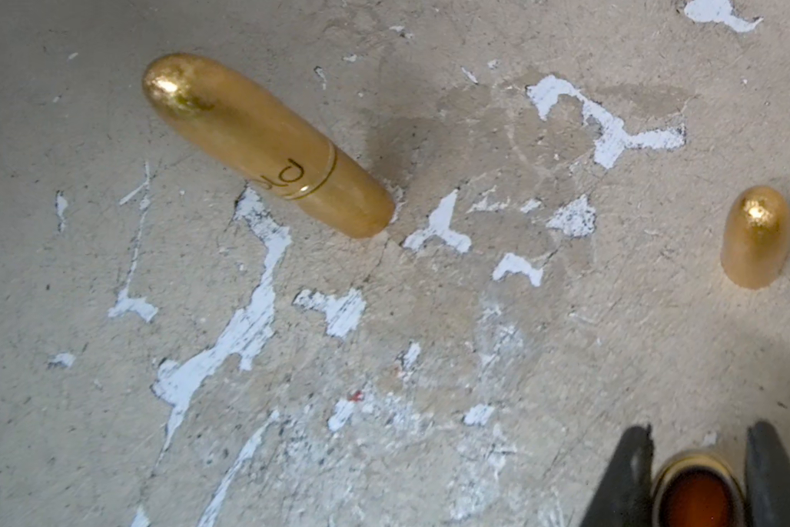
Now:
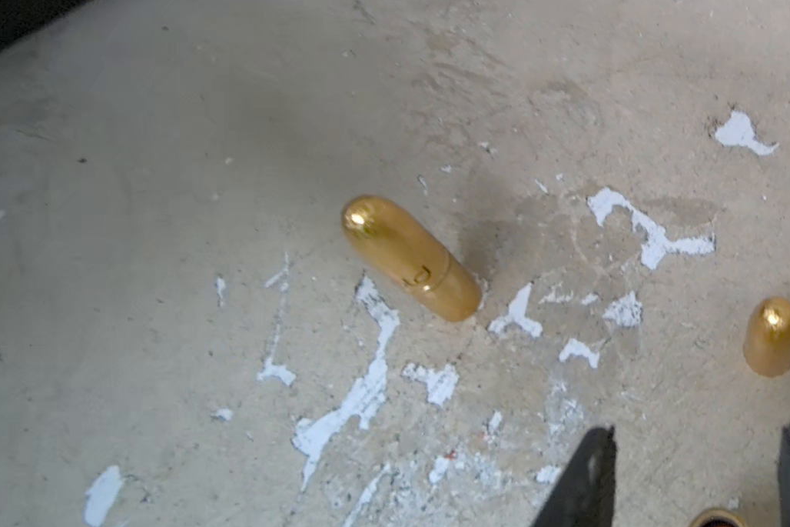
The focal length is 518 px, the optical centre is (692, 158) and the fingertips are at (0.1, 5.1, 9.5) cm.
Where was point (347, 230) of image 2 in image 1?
[155, 103]
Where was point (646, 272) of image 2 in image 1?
[600, 172]
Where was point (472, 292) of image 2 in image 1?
[380, 202]
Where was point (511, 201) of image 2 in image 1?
[432, 93]
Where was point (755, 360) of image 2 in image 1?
[735, 270]
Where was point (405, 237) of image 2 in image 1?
[260, 123]
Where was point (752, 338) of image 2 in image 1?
[732, 245]
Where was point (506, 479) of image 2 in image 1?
[426, 423]
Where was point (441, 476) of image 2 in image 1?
[344, 422]
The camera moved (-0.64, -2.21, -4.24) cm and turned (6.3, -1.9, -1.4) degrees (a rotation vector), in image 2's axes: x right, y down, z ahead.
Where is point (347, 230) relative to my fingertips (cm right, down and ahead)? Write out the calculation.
In image 1: (155, 103)
Lens distortion: small
Corrected for the turn = (155, 103) rotated by (-6.3, 1.9, 1.4) degrees = (194, 149)
Shift in x = 194 − 347 = -153 px
Pixels from centre = 194 − 692 = -498 px
Depth = (focal length × move right − pixels from centre × move ahead) ÷ shift = (518 × (-0.64) − (-498) × (-4.24)) ÷ (-153) = (-331.52 − 2111.52) ÷ (-153) = -2443.04 ÷ (-153) = 16.0 cm
Right of the camera = (x − centre x) × depth ÷ focal length = (347 − 692) × 16.0 ÷ 518 = -10.7 cm
Down from the camera = (y − centre y) × depth ÷ focal length = (230 − 158) × 16.0 ÷ 518 = 2.2 cm
From the fingertips = (right, down, depth) − fingertips = (-10.7, 2.2, 16.0) − (0.1, 5.1, 9.5) = (-10.8, -2.9, 6.5) cm
Between the fingers? no
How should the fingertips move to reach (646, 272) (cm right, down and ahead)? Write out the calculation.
In image 1: (600, 172)
Lens distortion: small, but non-square pixels can throw off triangulation
Depth ≈ 22.1 cm
Right of the camera ≈ -2.0 cm
Down from the camera ≈ 4.5 cm
From the fingertips = (right, down, depth) − fingertips = (-2.0, 4.5, 22.1) − (0.1, 5.1, 9.5) = (-2.1, -0.6, 12.6) cm
Between the fingers? no
